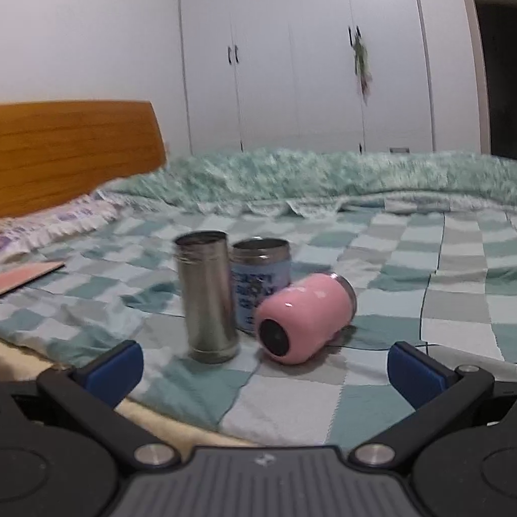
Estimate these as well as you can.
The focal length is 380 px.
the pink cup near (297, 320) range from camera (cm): 39.0
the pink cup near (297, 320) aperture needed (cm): 7.7
